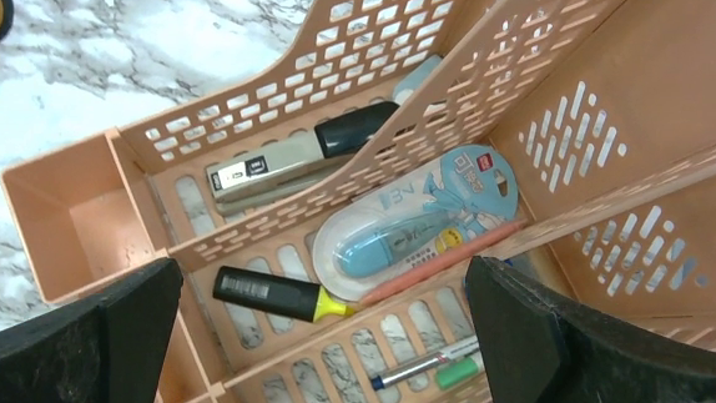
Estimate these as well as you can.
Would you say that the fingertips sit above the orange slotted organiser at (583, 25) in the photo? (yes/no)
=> No.
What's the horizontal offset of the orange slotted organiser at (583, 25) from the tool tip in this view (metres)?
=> 0.12 right
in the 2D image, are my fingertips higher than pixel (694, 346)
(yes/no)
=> Yes.
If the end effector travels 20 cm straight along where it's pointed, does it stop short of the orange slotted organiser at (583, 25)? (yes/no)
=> No.
